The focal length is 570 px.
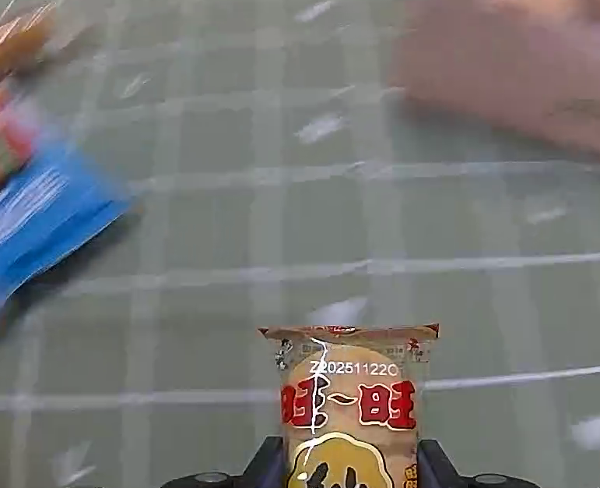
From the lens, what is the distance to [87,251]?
9.44 inches

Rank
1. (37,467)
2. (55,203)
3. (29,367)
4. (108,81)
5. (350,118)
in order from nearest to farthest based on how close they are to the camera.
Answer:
(37,467)
(29,367)
(55,203)
(350,118)
(108,81)

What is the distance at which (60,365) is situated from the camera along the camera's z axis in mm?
211

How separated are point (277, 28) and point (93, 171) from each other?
131 millimetres

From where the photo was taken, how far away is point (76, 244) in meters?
0.229

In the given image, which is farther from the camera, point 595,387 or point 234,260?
point 234,260

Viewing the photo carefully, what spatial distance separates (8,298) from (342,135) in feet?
0.539

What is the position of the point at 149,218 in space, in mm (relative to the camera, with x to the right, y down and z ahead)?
(-65, -12, 247)

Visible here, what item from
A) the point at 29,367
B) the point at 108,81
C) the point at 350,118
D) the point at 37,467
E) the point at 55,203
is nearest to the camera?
the point at 37,467

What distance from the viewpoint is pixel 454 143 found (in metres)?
0.261

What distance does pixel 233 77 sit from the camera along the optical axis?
0.965 ft

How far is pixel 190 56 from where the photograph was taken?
0.307m

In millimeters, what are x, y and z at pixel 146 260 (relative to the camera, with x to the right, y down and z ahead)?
(-63, 6, 235)

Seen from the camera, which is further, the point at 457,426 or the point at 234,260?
the point at 234,260

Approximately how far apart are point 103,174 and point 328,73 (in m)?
0.122

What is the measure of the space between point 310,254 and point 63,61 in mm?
206

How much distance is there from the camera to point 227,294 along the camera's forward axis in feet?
0.736

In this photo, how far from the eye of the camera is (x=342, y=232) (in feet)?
0.779

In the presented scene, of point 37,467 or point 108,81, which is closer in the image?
point 37,467

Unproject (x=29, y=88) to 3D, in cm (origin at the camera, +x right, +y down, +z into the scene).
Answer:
(-15.9, -9.4, 30.7)

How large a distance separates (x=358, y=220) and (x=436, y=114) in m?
0.075

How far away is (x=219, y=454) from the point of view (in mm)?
190

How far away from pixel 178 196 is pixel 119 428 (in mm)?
104
